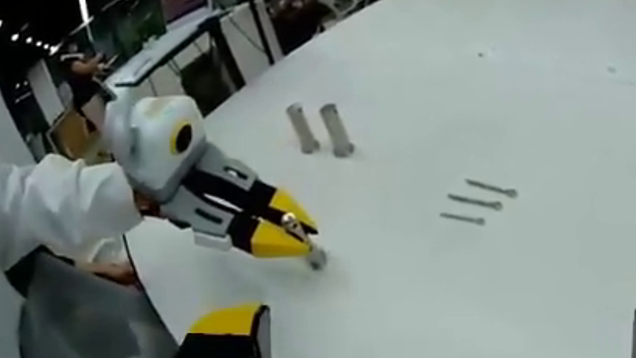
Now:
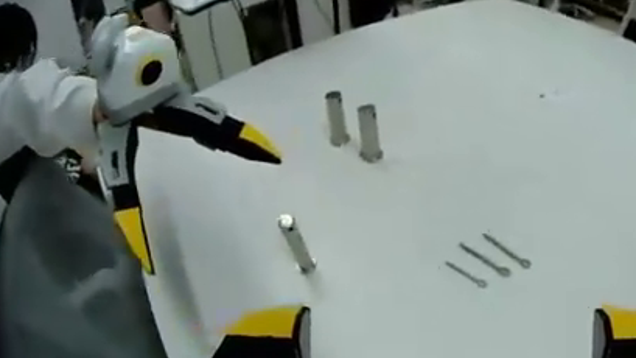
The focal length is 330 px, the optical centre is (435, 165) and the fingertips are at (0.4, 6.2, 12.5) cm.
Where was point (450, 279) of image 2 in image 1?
[449, 226]
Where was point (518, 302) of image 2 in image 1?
[518, 227]
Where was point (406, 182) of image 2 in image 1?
[383, 163]
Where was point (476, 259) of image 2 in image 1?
[467, 203]
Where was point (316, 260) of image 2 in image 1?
[326, 254]
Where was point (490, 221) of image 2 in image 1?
[469, 169]
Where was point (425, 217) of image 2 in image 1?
[410, 184]
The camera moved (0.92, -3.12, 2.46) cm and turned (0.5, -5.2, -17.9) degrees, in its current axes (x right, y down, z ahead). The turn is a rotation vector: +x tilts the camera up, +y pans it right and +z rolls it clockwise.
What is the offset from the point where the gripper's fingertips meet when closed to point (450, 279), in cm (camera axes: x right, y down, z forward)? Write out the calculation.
Match in image 1: (449, 226)
Lens distortion: too large to triangulate
Depth ≈ 26.2 cm
Right of the camera ≈ 1.2 cm
Down from the camera ≈ 9.4 cm
Offset = (right, down, depth) - fingertips = (1.2, 9.4, 26.2) - (0.4, 6.2, 12.5) = (0.8, 3.2, 13.7) cm
Between the fingers? no
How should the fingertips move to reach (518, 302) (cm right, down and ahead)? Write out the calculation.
Match in image 1: (518, 227)
Lens distortion: too large to triangulate
Depth ≈ 24.7 cm
Right of the camera ≈ 6.8 cm
Down from the camera ≈ 11.1 cm
Offset = (right, down, depth) - fingertips = (6.8, 11.1, 24.7) - (0.4, 6.2, 12.5) = (6.4, 4.9, 12.2) cm
Between the fingers? no
